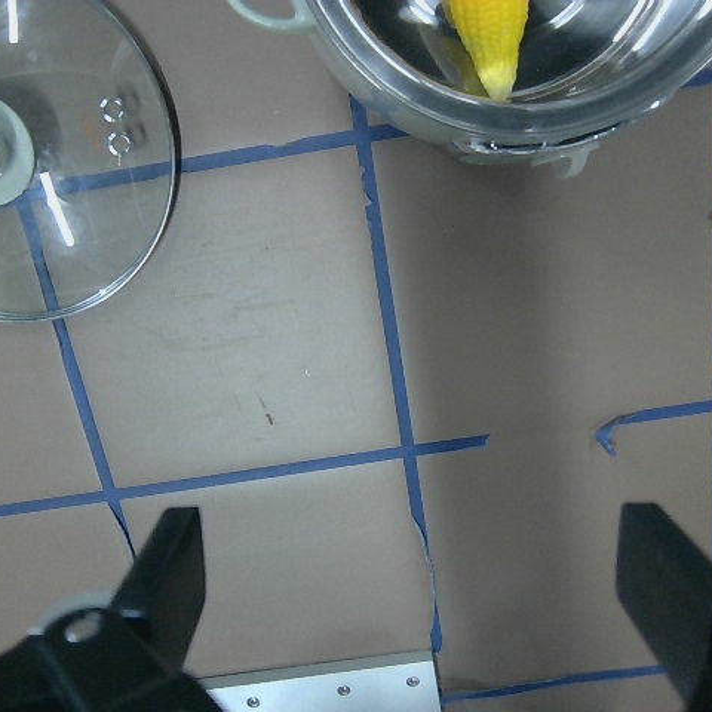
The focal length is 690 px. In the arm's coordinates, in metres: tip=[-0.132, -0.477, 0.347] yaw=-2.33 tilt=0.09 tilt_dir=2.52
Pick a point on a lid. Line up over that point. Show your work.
Lid: pixel (25, 162)
Spot straight below the gripper: (379, 265)
Offset right in the image ≈ -0.227 m
Offset up in the image ≈ 0.077 m
Image right, in the arm's axes = (cos(yaw), sin(yaw)) = (cos(-2.33), sin(-2.33)) = (-0.688, -0.725)
Image up, in the arm's axes = (-sin(yaw), cos(yaw)) = (0.725, -0.688)
Move = offset right · image right + offset up · image up = -0.227 · (-0.688, -0.725) + 0.077 · (0.725, -0.688) = (0.212, 0.112) m
New position = tip + move = (-0.132, -0.477) + (0.212, 0.112) = (0.080, -0.365) m
Length of the move = √(0.212² + 0.112²) = 0.240 m
Lined up already (within 0.02 m)? 0.240 ≥ 0.02, so no
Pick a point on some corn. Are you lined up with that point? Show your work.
Corn: pixel (490, 25)
Spot straight below the gripper: (379, 265)
Offset right in the image ≈ 0.060 m
Offset up in the image ≈ 0.142 m
Image right, in the arm's axes = (cos(yaw), sin(yaw)) = (cos(-2.33), sin(-2.33)) = (-0.688, -0.725)
Image up, in the arm's axes = (-sin(yaw), cos(yaw)) = (0.725, -0.688)
Move = offset right · image right + offset up · image up = 0.060 · (-0.688, -0.725) + 0.142 · (0.725, -0.688) = (0.062, -0.141) m
New position = tip + move = (-0.132, -0.477) + (0.062, -0.141) = (-0.070, -0.618) m
Length of the move = √(0.062² + (-0.141)²) = 0.154 m
Lined up (within 0.02 m)? 0.154 ≥ 0.02, so no
